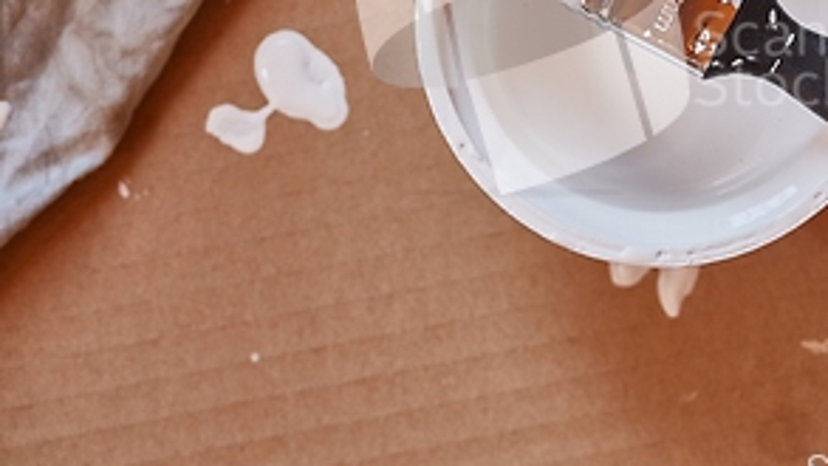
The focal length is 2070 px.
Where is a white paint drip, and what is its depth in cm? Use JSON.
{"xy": [284, 91], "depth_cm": 50.8}
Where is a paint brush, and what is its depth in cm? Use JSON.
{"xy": [761, 40], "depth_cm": 43.7}
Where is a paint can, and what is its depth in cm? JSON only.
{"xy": [625, 100], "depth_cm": 49.3}
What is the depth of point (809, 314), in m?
0.51
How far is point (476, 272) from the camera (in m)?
0.51
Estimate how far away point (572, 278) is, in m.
0.51
